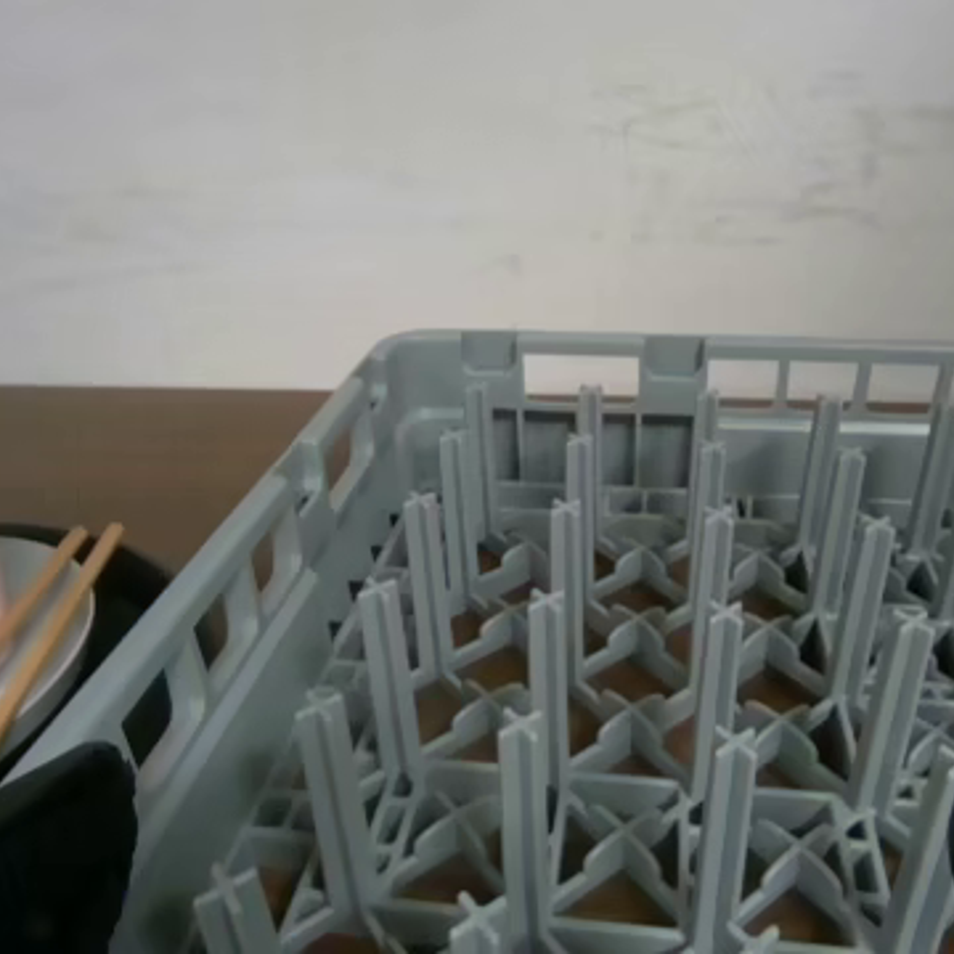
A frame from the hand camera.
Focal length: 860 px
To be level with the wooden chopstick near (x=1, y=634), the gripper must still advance 0.213 m.
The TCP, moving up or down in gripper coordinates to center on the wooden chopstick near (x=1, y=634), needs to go 0.131 m down.
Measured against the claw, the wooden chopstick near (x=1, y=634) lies left.
